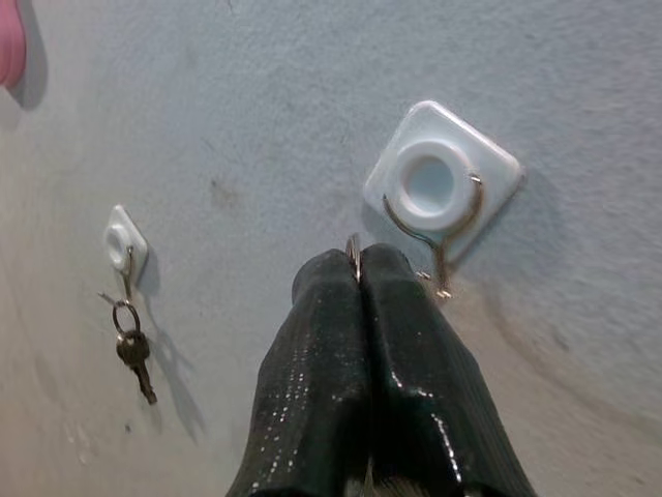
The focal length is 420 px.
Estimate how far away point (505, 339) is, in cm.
13.3
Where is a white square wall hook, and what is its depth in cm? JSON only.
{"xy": [428, 166], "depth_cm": 13.3}
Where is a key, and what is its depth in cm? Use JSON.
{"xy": [131, 346], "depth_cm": 27.8}
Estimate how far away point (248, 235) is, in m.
0.20
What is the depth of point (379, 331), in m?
0.07
